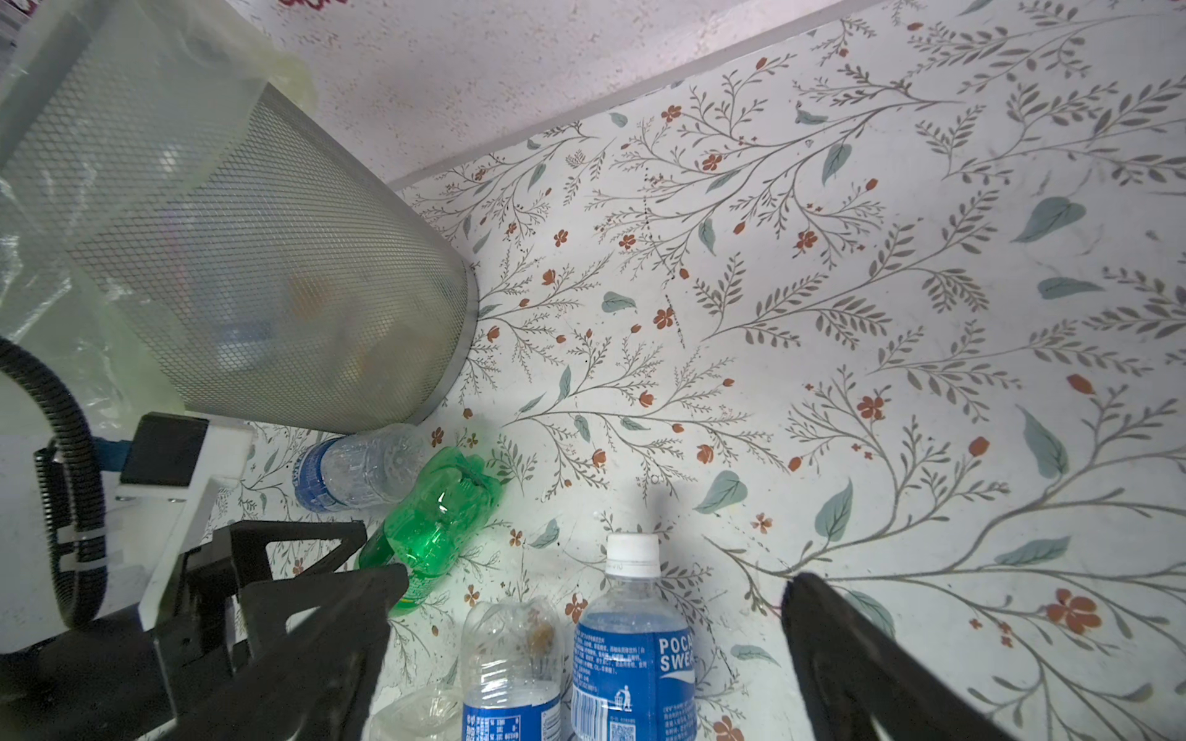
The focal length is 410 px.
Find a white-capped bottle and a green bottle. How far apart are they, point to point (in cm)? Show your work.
White-capped bottle: pixel (632, 652), depth: about 20.2 cm
Green bottle: pixel (434, 523), depth: about 31.1 cm
Gap in the image plane: about 13.8 cm
Depth gap = 31.1 - 20.2 = 10.9 cm
Straight-line distance = sqrt(gap in the image plane^2 + depth gap^2) = sqrt(13.8^2 + 10.9^2) = 17.6 cm
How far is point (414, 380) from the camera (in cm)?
37.6
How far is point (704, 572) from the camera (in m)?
0.252
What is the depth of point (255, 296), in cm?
26.3
